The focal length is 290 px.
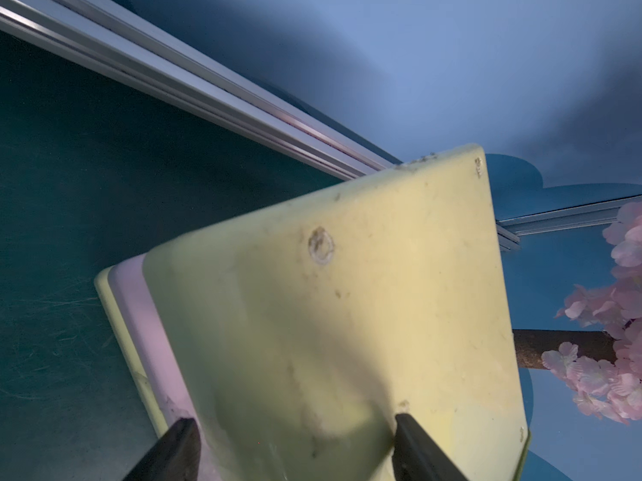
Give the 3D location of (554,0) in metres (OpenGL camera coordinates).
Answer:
(0.172, 0.167, -0.233)

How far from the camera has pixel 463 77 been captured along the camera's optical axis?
0.30 metres

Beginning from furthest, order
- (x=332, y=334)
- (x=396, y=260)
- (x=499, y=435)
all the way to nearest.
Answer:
1. (x=499, y=435)
2. (x=396, y=260)
3. (x=332, y=334)

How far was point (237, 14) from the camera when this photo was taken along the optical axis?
22.9 centimetres

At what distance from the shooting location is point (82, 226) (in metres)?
0.22

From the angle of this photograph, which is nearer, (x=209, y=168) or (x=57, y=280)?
(x=57, y=280)

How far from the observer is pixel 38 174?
0.20m

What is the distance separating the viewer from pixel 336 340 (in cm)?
8.4

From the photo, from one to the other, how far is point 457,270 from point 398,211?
0.05 metres

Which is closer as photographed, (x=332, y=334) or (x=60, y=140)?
(x=332, y=334)

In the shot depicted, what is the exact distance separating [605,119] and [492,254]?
329 millimetres

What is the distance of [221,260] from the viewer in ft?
0.22

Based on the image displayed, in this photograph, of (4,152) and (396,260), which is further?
(4,152)

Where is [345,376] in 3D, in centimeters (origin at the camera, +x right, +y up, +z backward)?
(0.7, -3.7, -8.5)

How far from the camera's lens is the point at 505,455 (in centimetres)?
17.3

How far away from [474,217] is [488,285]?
0.125 feet

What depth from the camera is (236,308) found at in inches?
2.72

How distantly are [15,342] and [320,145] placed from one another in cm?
29.4

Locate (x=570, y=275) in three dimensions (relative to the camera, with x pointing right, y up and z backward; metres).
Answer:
(0.517, -0.068, -0.648)

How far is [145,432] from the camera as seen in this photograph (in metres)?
0.23

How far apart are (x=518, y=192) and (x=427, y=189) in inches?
21.48

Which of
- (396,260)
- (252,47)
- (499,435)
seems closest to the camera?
(396,260)
